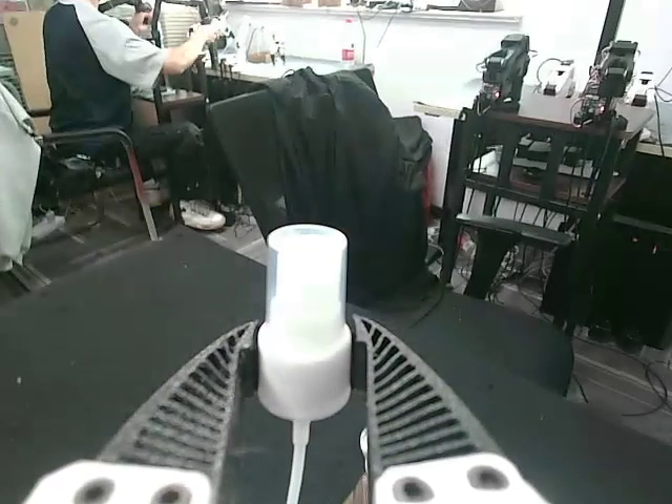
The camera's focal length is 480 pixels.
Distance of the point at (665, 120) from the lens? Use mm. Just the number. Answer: 1256
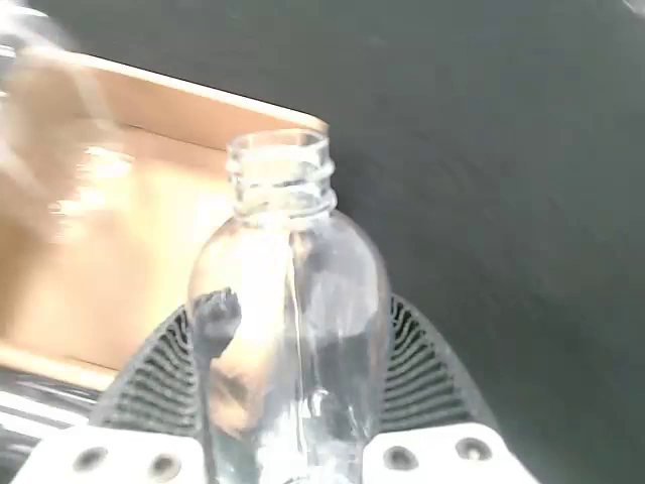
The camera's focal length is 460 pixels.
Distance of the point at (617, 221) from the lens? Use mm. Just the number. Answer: 292
